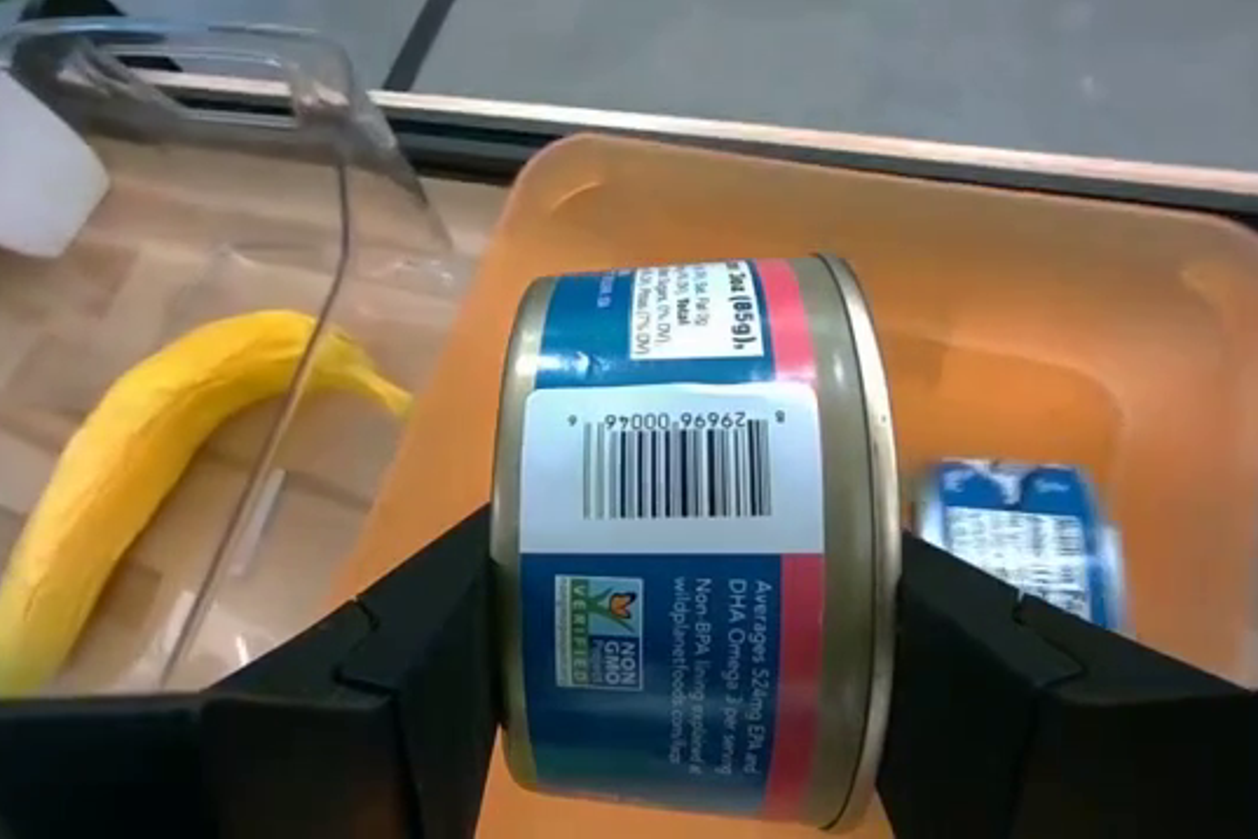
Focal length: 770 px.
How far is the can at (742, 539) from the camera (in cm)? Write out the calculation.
Physical span ≈ 4.4 cm
Opposite edges: (493, 529), (898, 546)
Apparent span = √((898 − 493)² + (546 − 529)²) = 405 px
Depth = focal length × physical span / apparent span = 770 × 4.4 / 405 = 8.4 cm
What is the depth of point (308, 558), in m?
0.272
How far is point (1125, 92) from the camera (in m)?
0.984
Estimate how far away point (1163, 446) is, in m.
0.189
